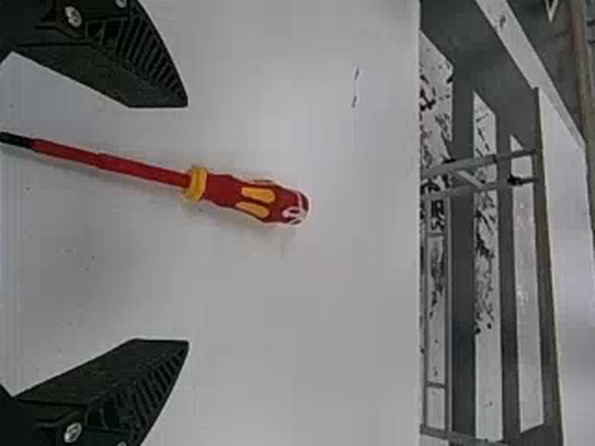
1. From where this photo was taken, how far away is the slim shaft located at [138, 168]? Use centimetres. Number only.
25.5
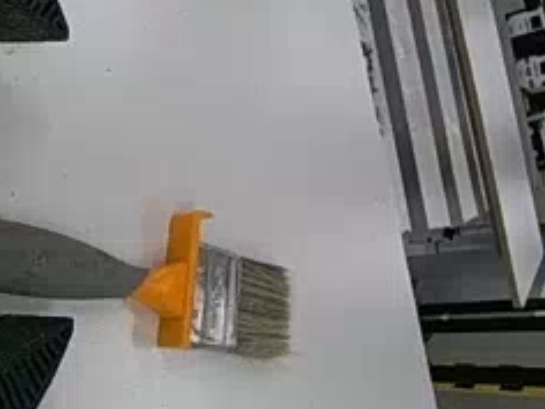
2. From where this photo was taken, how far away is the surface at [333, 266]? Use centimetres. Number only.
39.0
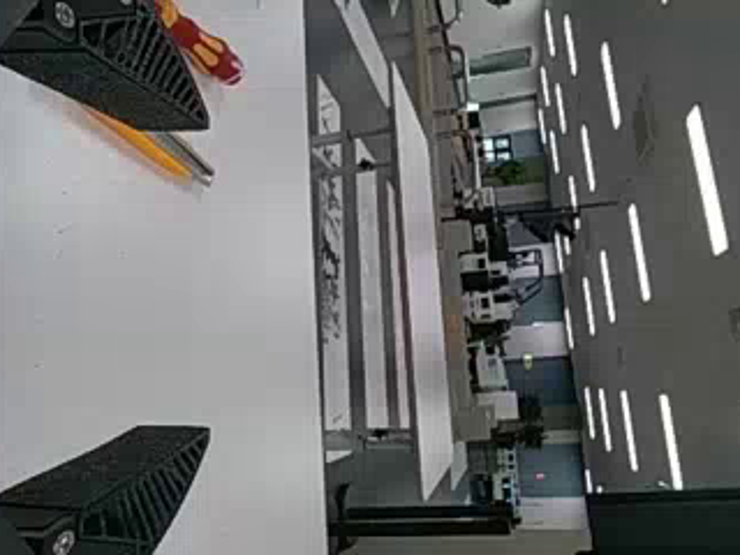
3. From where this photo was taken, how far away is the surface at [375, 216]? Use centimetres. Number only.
408.0
